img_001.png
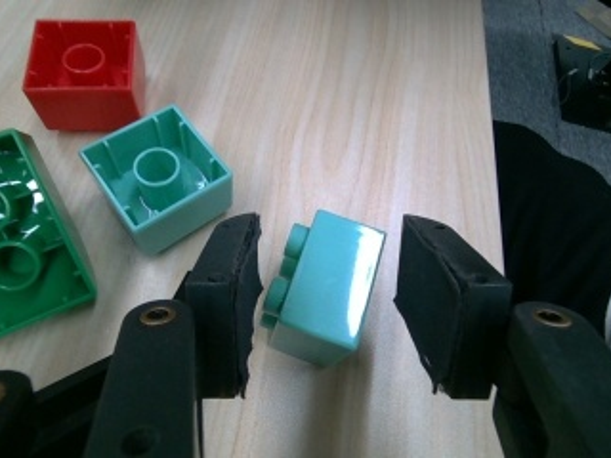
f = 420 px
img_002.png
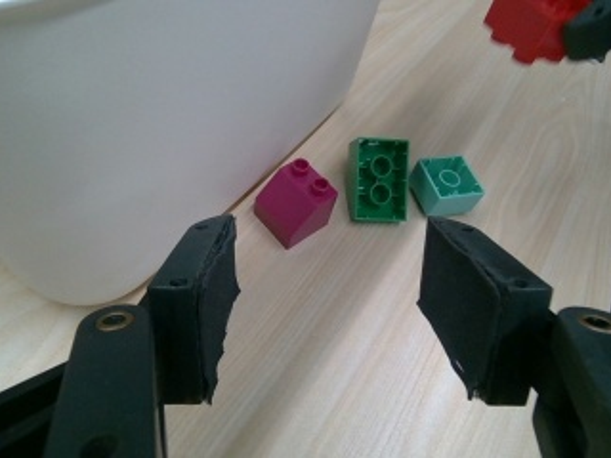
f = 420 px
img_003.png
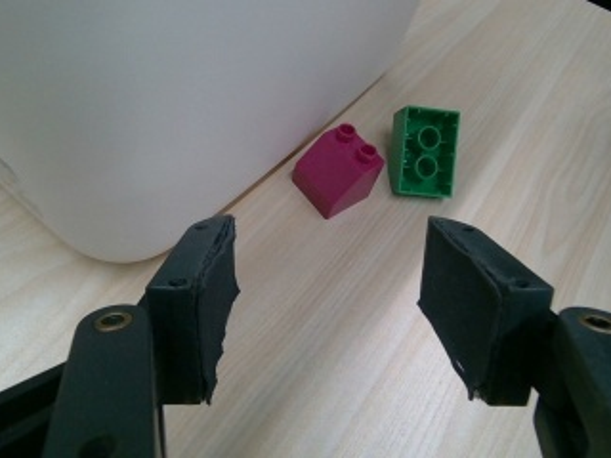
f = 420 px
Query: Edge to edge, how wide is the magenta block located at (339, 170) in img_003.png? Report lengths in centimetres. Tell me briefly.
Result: roughly 4.2 cm
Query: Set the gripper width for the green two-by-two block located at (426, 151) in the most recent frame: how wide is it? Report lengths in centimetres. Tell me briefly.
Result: Best guess: 3.7 cm.
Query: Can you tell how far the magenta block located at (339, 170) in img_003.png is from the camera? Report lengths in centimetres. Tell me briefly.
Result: Roughly 20.8 cm.
